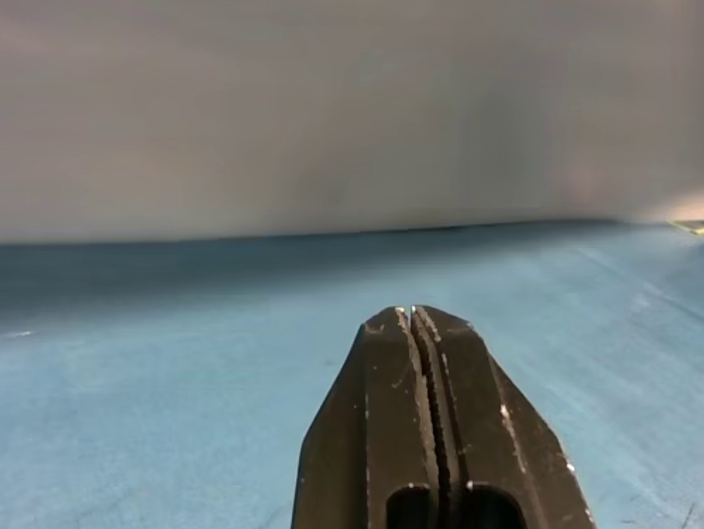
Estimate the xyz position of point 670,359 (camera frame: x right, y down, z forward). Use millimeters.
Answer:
(306, 91, 526)

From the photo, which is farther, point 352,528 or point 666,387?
point 666,387

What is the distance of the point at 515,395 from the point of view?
7.5 cm

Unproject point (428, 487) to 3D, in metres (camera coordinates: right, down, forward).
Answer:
(0.008, 0.025, 0.061)

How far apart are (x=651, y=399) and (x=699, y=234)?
62.9cm

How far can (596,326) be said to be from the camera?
1.832 ft

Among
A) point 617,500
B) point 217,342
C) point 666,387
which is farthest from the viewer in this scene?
point 666,387

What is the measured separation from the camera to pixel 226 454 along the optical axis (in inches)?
12.76

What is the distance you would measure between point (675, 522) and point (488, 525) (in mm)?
360

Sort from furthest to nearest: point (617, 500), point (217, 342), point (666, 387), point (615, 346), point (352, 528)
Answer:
point (615, 346) > point (666, 387) > point (217, 342) > point (617, 500) > point (352, 528)

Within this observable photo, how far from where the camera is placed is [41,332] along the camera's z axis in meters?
0.396

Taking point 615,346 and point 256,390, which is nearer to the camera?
point 256,390

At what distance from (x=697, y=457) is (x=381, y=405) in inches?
17.03

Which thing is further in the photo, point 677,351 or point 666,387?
point 677,351

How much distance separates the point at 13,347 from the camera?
37.6cm

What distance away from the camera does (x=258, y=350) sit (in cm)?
42.3

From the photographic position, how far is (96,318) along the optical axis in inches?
16.67

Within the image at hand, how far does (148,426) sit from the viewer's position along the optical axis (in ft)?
1.092

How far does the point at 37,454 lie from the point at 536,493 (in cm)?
31.6

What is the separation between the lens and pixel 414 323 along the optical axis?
0.093 m

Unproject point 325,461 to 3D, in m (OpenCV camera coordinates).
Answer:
(-0.003, 0.024, 0.067)

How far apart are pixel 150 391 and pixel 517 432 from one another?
33.6cm

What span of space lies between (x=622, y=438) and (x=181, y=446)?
0.313 metres
